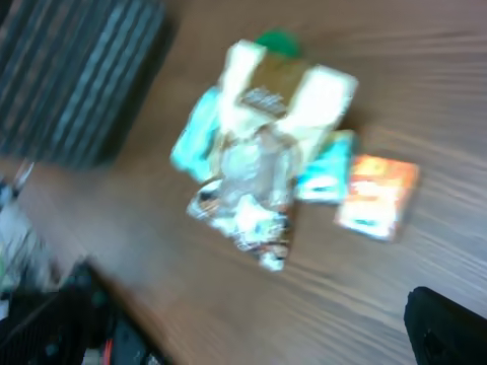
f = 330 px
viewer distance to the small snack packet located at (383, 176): 31.8 centimetres
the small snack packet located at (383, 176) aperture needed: 5.6 centimetres
